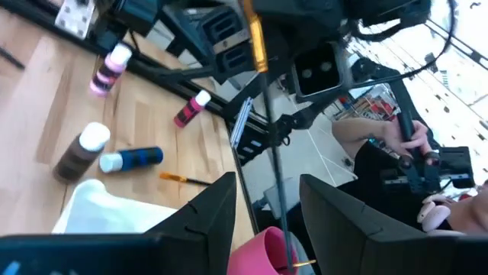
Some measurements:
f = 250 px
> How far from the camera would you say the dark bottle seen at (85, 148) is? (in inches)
11.4 in
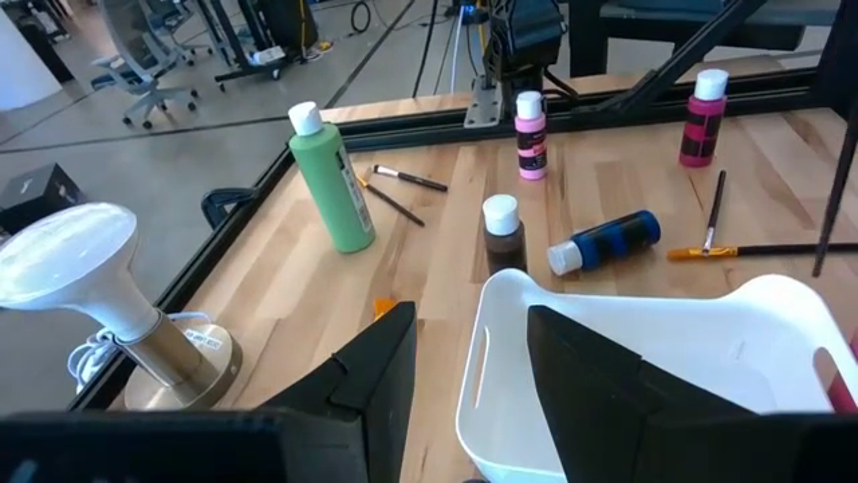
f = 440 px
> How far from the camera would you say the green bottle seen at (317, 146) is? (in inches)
16.0 in
